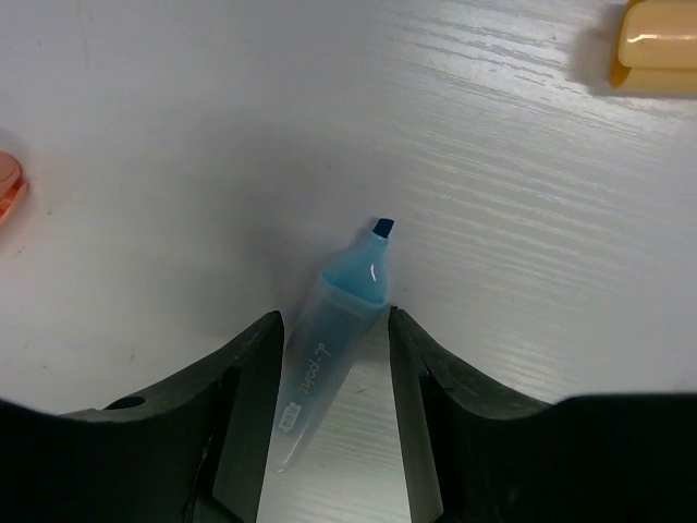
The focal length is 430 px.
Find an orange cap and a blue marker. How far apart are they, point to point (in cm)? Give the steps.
Orange cap: pixel (13, 185), depth ≈ 14.4 cm
Blue marker: pixel (346, 304), depth ≈ 14.4 cm
Difference in the image plane ≈ 11.9 cm
Depth difference = 14.4 − 14.4 = 0.0 cm
Total distance = √(difference in the image plane² + depth difference²) = √(11.9² + 0.0²) = 11.9 cm
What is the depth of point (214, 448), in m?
0.072
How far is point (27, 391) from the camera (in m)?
0.175
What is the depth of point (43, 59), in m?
0.137
